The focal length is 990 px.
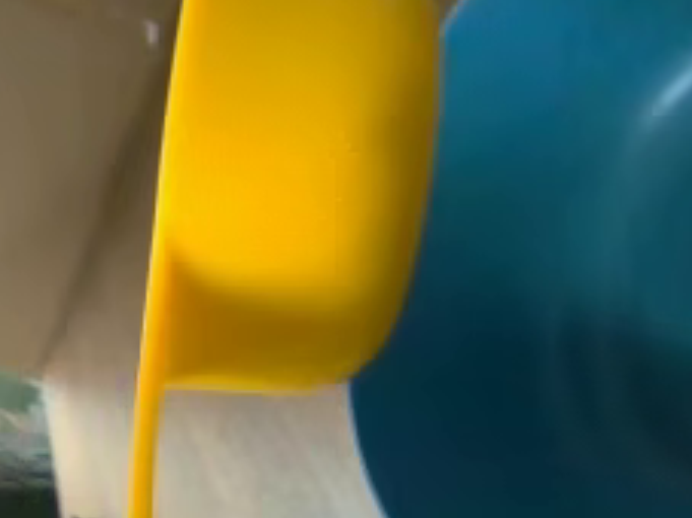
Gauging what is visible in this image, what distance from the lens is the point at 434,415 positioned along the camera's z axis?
0.266 meters

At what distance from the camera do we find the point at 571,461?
10.31 inches

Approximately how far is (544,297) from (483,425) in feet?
0.144

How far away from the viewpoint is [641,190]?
0.287m

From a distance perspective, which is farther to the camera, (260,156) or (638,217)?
(638,217)

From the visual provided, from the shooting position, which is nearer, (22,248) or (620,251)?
(620,251)

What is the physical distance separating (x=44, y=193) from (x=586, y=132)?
2.656ft

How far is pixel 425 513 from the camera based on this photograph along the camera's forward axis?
0.776 feet

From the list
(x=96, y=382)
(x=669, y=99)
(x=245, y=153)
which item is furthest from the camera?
(x=96, y=382)

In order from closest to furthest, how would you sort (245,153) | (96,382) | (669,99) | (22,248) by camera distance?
(245,153) → (669,99) → (96,382) → (22,248)

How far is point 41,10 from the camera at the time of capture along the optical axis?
932 mm

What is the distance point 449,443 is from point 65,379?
75.5 cm

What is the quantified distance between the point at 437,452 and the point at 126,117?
81.0 cm

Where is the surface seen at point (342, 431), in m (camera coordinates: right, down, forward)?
(-0.003, 0.080, 0.468)

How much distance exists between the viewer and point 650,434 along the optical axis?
26.0 cm

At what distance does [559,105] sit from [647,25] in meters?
0.029

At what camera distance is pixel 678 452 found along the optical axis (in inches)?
9.97

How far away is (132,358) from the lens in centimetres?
77.5

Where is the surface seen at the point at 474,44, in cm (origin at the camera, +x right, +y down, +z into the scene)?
(3.3, -5.7, 27.7)

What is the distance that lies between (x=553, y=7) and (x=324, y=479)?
10.53 inches

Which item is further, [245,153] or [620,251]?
[620,251]

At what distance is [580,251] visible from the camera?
0.292 m

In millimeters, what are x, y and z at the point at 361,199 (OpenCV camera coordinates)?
(1, -7, 113)
